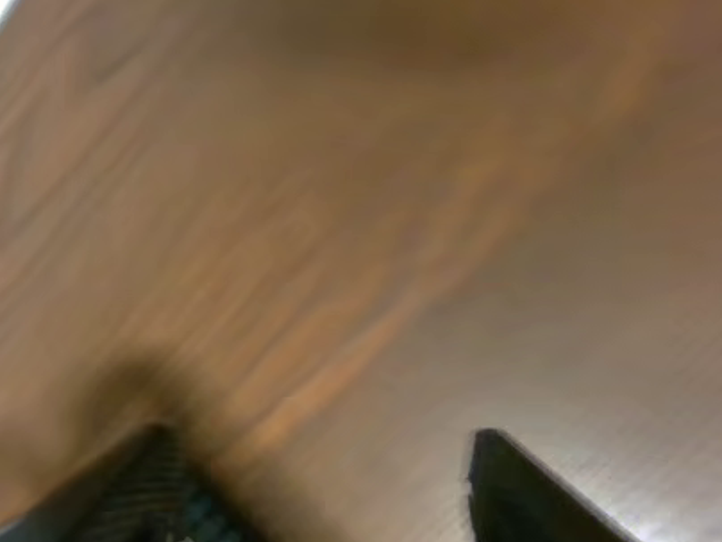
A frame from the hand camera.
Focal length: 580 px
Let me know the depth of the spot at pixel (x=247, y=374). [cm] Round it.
It's roughly 34 cm from the lens.
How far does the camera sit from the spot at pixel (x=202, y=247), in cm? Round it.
It's 35 cm away.
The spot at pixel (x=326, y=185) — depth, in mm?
I'd say 322 mm.
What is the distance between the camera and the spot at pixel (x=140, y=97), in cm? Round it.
Depth: 35 cm.
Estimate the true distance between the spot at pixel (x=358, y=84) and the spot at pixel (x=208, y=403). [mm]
Somewhere around 206 mm.
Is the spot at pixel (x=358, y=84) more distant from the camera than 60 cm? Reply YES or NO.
NO
